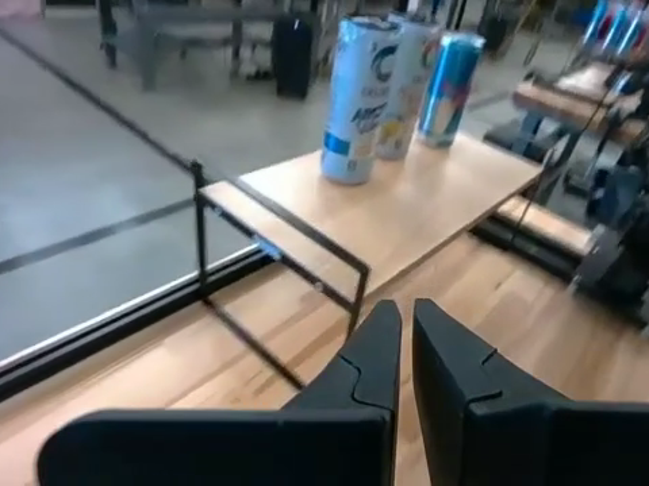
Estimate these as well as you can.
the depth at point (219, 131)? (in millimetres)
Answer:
2952mm
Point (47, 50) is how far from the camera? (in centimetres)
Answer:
370.4cm
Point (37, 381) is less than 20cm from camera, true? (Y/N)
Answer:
N
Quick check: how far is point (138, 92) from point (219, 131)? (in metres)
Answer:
0.818m
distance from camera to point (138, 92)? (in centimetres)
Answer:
328.7cm
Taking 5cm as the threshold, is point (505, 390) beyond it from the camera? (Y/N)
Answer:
Y
